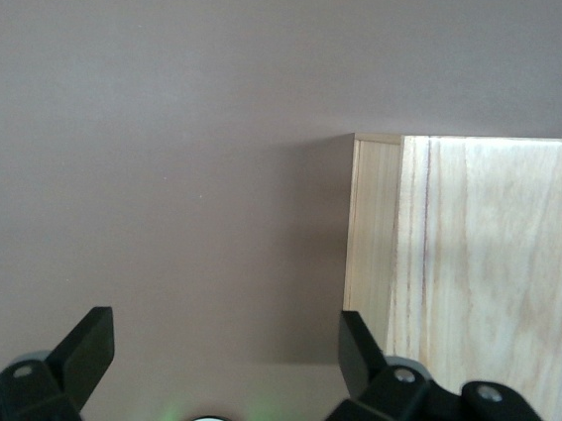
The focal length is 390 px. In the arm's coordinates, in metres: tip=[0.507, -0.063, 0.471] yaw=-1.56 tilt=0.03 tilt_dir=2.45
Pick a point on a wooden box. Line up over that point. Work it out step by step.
Wooden box: at (466, 254)
Where the gripper would land: (249, 194)
Offset right in the image ≈ 0.250 m
Offset up in the image ≈ -0.046 m
Image right, in the arm's axes = (cos(yaw), sin(yaw)) = (cos(-1.56), sin(-1.56)) = (0.011, -1.000)
Image up, in the arm's axes = (-sin(yaw), cos(yaw)) = (1.000, 0.011)
Move = offset right × image right + offset up × image up = 0.250 × (0.011, -1.000) + (-0.046) × (1.000, 0.011) = (-0.043, -0.251) m
New position = tip + move = (0.507, -0.063) + (-0.043, -0.251) = (0.464, -0.314) m
Distance to move = √((-0.043)² + (-0.251)²) = 0.255 m
Lined up to begin with (within 0.02 m)? 0.255 ≥ 0.02, so no
